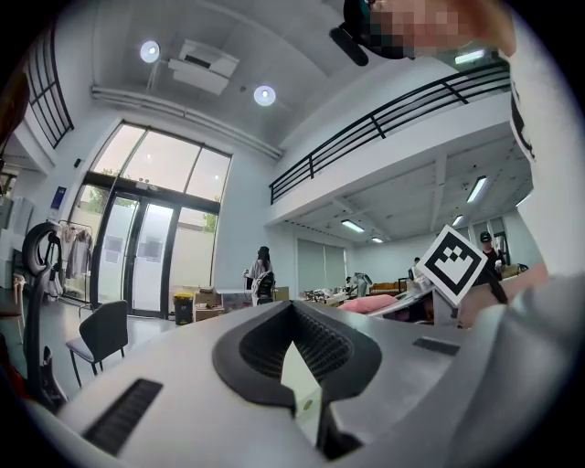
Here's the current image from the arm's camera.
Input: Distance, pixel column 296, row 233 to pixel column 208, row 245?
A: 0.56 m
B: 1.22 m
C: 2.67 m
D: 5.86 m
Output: C
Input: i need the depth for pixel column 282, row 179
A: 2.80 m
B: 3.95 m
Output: B
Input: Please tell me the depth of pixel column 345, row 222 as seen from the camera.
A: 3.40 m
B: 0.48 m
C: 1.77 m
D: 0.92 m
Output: A
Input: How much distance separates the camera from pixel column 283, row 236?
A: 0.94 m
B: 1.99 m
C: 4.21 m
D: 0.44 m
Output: C
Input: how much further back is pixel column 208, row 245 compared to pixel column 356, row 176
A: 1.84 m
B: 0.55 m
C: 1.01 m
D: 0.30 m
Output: C
